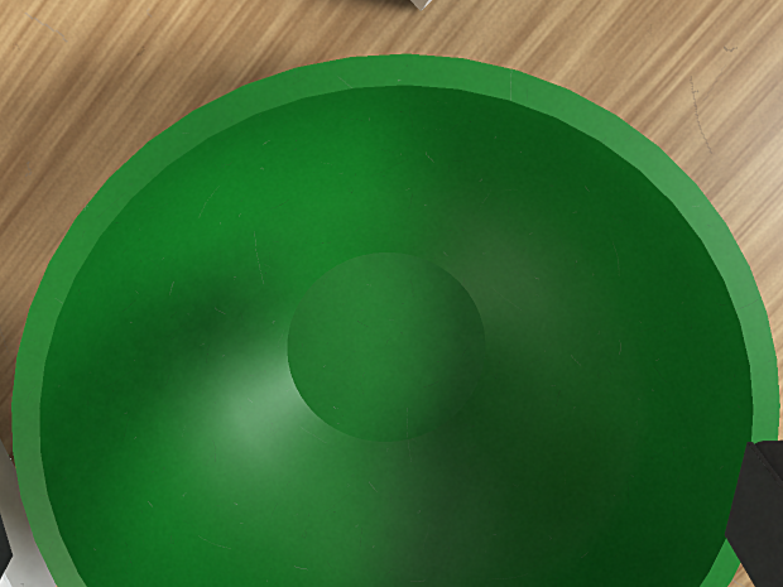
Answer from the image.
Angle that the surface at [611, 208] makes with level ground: 66°
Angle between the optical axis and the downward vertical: 14°
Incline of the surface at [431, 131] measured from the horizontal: 55°
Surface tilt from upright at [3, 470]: 0°
